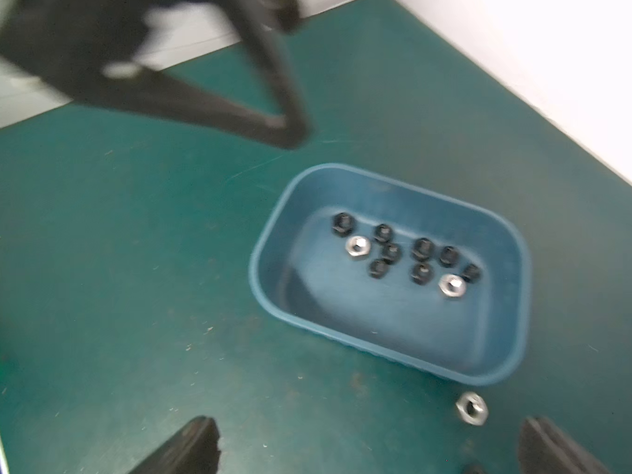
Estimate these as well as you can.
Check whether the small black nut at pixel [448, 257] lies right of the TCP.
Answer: yes
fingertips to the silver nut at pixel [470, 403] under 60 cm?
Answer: yes
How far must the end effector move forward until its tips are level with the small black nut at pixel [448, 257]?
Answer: approx. 26.9 cm
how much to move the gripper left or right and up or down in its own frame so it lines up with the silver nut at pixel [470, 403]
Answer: right by 10.5 cm, then down by 16.6 cm
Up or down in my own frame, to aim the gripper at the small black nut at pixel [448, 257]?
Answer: down
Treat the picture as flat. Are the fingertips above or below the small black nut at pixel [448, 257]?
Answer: below
